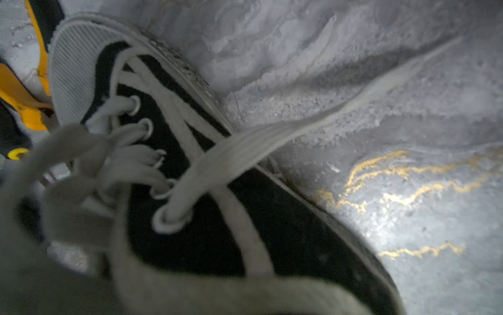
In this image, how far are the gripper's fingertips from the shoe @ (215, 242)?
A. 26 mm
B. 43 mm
B
